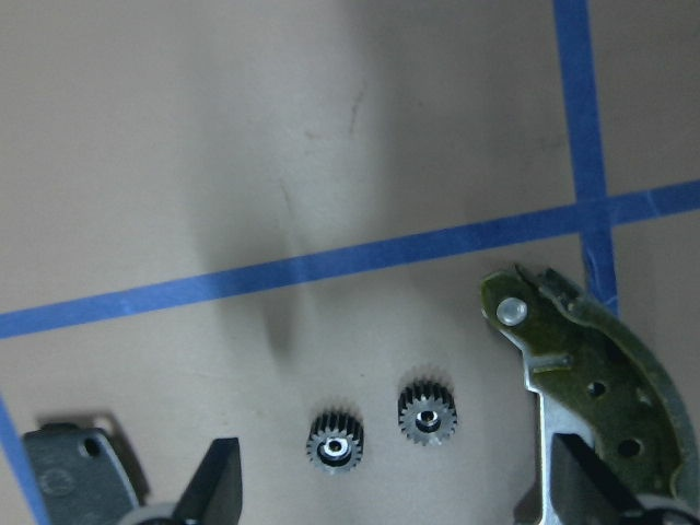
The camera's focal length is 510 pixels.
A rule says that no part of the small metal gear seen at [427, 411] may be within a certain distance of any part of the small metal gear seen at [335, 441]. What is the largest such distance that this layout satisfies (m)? Roughly 0.014 m.
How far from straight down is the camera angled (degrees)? Roughly 16°.
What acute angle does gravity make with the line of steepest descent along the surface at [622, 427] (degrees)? Roughly 87°.
